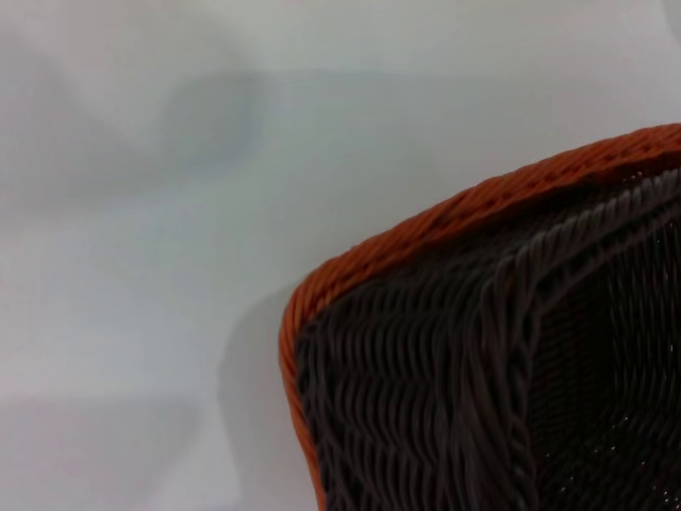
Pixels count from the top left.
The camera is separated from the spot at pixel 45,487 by 31.5 cm.
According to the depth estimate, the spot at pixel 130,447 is 33.0 cm from the camera.
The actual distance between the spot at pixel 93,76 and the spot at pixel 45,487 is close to 19.8 cm.
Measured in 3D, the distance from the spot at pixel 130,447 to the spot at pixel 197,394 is 4.1 cm.
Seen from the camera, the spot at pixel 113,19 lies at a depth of 30.5 cm.
